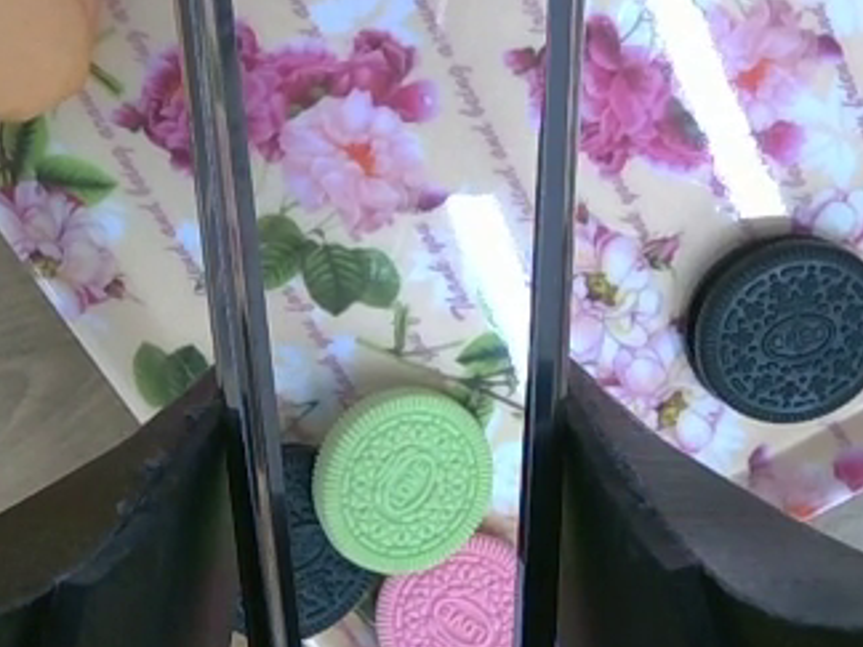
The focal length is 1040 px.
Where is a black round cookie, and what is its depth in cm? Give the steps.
Location: (789, 315)
Endpoints: (721, 397), (858, 260)
Apparent span = √((858 − 721)² + (397 − 260)²) = 194 px
Real span ≈ 4.4 cm
Depth = focal length × real span ÷ apparent span = 1040 × 4.4 ÷ 194 = 23.6 cm
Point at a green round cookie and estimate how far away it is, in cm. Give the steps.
Location: (406, 461)
Endpoints: (403, 390), (403, 571)
Apparent span = 571 − 390 = 181 px
Real span ≈ 4.4 cm
Depth = focal length × real span ÷ apparent span = 1040 × 4.4 ÷ 181 = 25.3 cm
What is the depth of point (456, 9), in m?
0.23
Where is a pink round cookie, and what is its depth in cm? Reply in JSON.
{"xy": [446, 616], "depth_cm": 25.9}
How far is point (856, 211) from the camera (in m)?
0.25
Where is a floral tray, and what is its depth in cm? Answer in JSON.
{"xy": [813, 57], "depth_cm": 23.4}
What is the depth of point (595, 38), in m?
0.23
